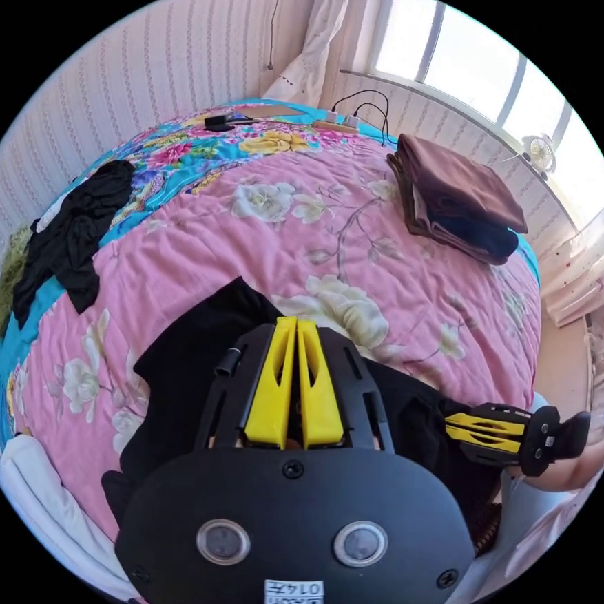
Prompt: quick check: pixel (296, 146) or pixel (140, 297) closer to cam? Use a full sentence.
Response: Of pixel (296, 146) and pixel (140, 297), the shallower in depth is pixel (140, 297).

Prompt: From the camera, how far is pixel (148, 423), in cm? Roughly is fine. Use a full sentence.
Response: Relative to the camera, pixel (148, 423) sits at a depth of 15 centimetres.

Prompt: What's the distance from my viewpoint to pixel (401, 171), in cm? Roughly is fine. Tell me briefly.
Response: Pixel (401, 171) is at a depth of 45 centimetres.

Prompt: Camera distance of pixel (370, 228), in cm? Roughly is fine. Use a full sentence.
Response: The distance between the camera and pixel (370, 228) comes out to 32 centimetres.

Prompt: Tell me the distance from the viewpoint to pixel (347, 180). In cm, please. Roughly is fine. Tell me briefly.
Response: Pixel (347, 180) lies at roughly 39 centimetres from the camera.

